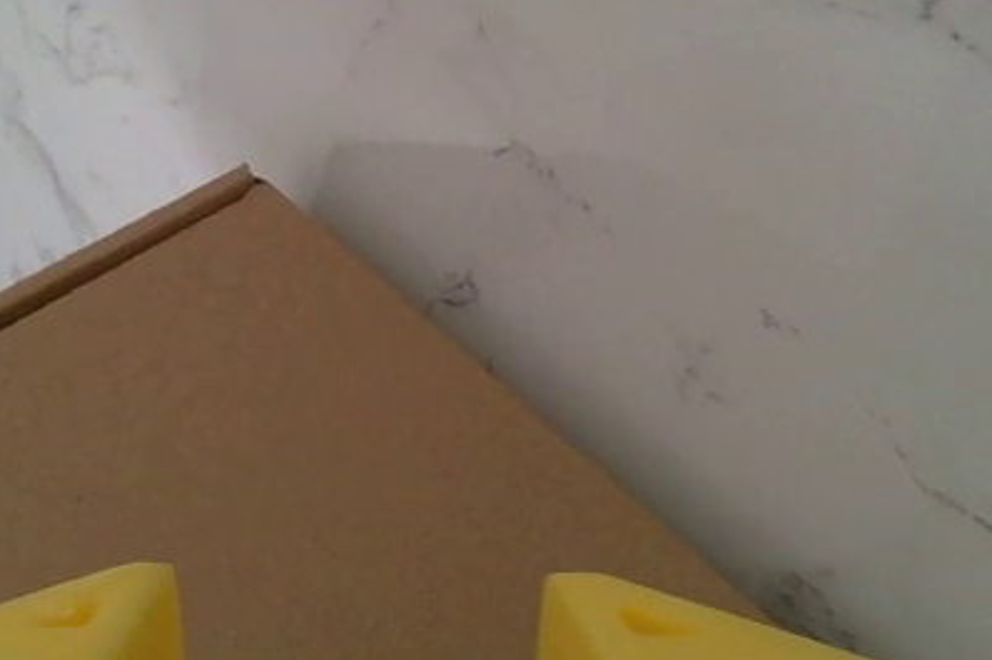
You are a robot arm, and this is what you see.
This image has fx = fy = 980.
Centering the tool tip on the cardboard at column 210, row 397 calls for a sideways translation of 2.6 centimetres left.
The axial distance from the jaws to the cardboard at column 210, row 397 is 7.2 centimetres.
